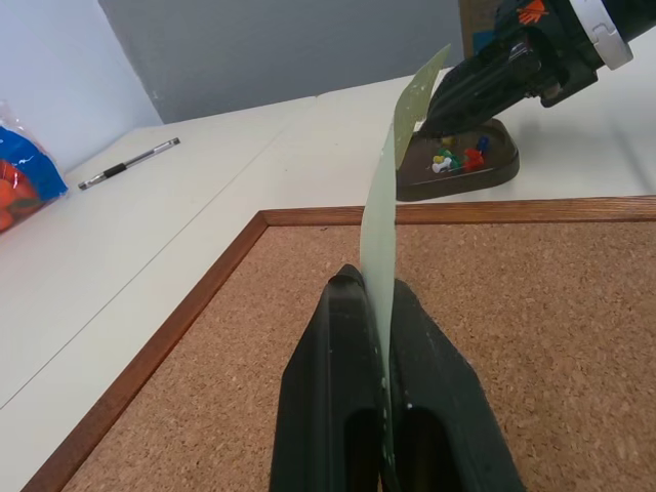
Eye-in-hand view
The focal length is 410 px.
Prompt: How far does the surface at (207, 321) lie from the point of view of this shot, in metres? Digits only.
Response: 0.222

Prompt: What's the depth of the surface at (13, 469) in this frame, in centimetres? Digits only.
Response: 19.4

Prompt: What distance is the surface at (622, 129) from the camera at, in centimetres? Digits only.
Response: 26.8

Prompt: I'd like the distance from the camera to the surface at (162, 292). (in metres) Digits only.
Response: 0.283

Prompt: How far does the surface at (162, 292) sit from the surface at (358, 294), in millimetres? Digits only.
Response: 239

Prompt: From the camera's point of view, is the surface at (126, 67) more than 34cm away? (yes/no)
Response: yes

